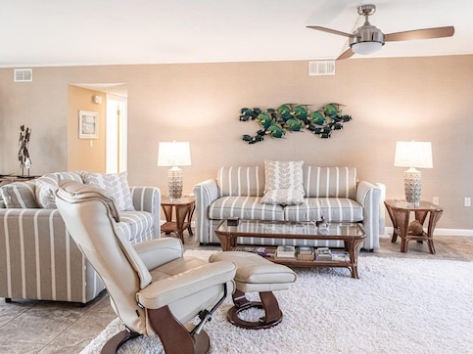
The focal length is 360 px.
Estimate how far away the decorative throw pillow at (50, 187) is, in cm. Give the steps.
Edge pixels: (34, 182), (82, 182)
Physical size ~ 38.2 cm
Size in pixels = 82 - 34 = 48 px
Distance from the camera = focal length * physical size / size in pixels = 360 * 38.2 / 48 = 286.5 cm
